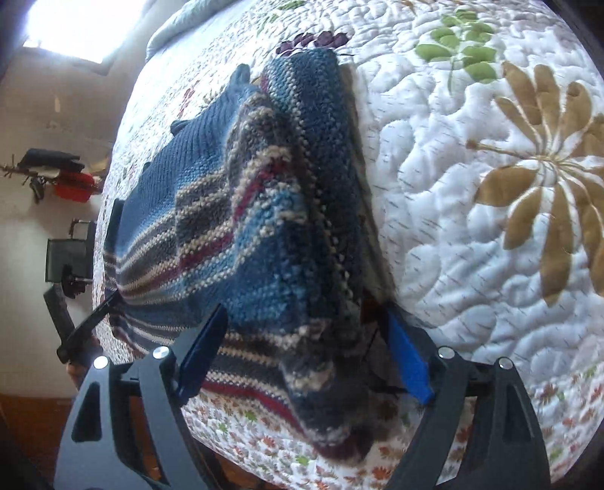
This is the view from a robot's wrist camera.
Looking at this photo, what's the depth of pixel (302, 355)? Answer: 8.7 cm
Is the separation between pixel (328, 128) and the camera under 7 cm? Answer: No
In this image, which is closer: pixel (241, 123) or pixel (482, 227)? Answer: Pixel (482, 227)
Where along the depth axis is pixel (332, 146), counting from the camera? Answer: 10.8 cm
